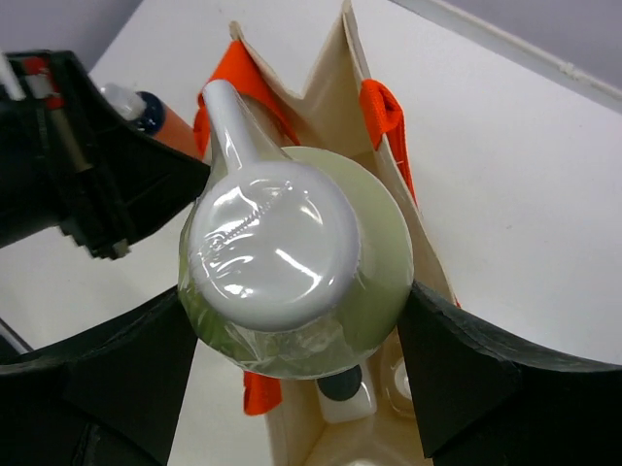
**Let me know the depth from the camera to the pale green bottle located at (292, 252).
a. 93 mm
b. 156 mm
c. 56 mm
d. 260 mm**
a. 93 mm

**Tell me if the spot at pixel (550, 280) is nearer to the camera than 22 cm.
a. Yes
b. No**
b. No

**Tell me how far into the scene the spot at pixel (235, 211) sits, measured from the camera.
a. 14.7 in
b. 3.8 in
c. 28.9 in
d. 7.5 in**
b. 3.8 in

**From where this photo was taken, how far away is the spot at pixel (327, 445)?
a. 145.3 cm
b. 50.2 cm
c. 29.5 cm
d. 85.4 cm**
c. 29.5 cm

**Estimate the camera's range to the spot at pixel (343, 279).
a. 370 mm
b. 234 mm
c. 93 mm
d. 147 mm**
c. 93 mm

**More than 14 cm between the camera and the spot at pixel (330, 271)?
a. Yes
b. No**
b. No

